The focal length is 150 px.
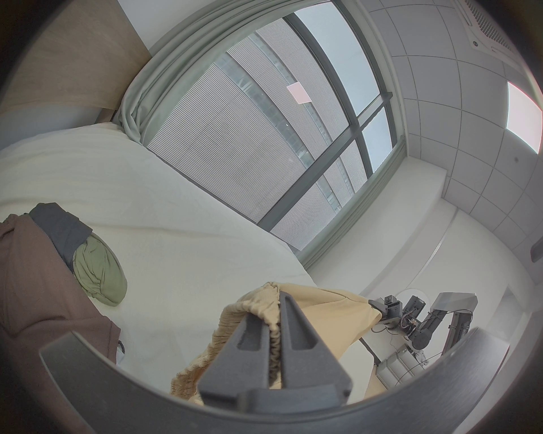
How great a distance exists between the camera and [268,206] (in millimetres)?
1571

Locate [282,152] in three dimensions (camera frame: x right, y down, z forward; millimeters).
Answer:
(105, -612, 1302)

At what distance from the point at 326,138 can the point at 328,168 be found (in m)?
0.339

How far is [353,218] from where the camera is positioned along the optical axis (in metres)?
1.961

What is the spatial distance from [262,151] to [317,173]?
2.015 ft

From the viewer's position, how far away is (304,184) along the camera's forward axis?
148.4cm

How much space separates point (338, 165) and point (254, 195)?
105.1cm

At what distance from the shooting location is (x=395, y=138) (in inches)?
71.58

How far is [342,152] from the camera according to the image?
1443 millimetres

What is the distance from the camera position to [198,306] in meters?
0.309

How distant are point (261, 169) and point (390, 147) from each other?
2.298 meters

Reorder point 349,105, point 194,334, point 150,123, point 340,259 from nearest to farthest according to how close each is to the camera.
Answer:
1. point 194,334
2. point 150,123
3. point 349,105
4. point 340,259

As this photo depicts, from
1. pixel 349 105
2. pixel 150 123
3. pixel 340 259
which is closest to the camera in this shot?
pixel 150 123

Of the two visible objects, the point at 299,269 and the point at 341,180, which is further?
the point at 341,180

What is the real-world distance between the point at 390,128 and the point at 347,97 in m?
1.249

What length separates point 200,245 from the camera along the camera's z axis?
0.513 m

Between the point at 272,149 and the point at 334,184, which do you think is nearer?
the point at 272,149

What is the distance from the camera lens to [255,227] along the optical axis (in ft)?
4.318

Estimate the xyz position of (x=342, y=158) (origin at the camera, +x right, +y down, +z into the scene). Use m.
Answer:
(0.844, -0.700, 1.560)

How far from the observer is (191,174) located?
3.446 feet

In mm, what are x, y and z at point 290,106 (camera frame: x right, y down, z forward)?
(170, -972, 1088)

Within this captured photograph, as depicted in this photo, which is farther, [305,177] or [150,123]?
[305,177]

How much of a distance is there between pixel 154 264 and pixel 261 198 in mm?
1237
